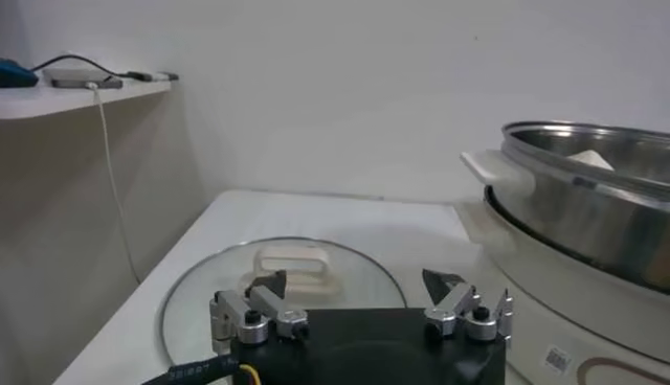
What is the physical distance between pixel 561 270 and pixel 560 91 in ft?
1.648

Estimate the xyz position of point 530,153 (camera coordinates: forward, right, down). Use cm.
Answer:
(29.7, 16.7, -3.7)

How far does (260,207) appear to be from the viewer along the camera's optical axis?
0.651 m

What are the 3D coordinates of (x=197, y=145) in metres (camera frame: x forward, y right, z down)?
(0.703, -0.289, -0.102)

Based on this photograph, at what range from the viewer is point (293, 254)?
0.389 m

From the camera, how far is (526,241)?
0.988 feet

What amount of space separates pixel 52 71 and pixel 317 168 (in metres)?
0.444

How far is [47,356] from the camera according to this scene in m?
0.924

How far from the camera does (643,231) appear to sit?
0.750ft

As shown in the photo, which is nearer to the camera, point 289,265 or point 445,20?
point 289,265

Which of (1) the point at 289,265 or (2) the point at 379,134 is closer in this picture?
(1) the point at 289,265

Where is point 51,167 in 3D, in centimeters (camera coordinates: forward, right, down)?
(71.8, -60.5, -5.9)

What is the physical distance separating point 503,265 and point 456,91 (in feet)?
1.363

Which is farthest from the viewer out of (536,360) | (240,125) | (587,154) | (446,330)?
(240,125)

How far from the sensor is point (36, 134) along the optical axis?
0.691 m

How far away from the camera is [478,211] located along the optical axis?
36.4cm

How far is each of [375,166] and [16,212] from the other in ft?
2.637

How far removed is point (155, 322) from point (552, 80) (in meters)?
0.739

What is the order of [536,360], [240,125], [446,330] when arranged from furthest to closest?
[240,125]
[536,360]
[446,330]

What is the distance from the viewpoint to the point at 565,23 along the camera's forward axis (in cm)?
59.5

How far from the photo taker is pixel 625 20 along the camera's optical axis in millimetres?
588

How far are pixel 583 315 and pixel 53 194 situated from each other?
946 mm

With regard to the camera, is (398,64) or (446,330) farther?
(398,64)
